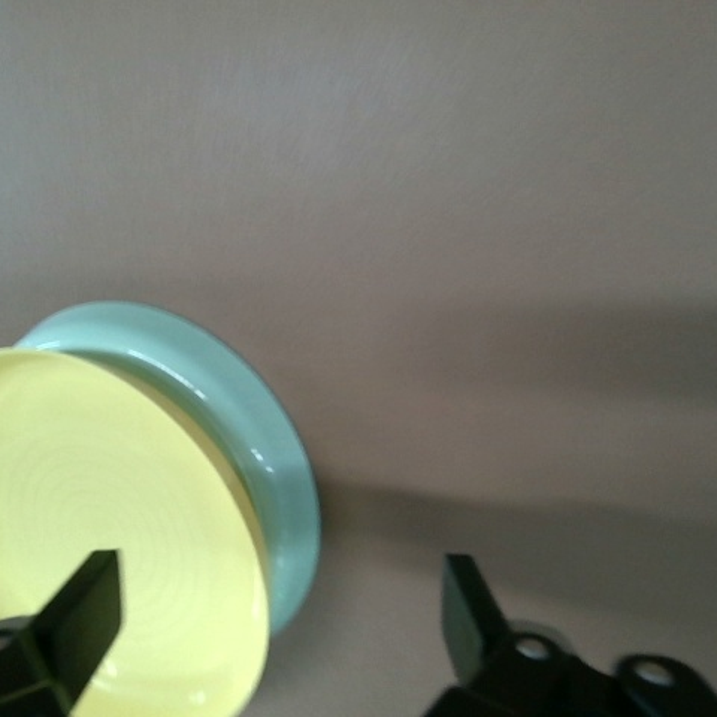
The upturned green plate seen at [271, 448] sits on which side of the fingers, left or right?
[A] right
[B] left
B

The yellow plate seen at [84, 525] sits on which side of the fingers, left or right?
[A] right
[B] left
B

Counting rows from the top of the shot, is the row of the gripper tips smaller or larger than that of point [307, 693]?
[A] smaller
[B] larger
A

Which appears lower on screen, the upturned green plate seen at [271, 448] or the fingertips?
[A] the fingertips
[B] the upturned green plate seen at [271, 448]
A

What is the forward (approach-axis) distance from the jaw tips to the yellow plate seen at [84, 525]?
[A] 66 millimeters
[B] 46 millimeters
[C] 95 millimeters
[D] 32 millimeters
C

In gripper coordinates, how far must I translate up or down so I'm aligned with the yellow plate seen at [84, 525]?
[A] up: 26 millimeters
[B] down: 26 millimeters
B

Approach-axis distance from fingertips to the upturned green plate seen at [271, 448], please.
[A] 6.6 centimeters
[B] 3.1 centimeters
A

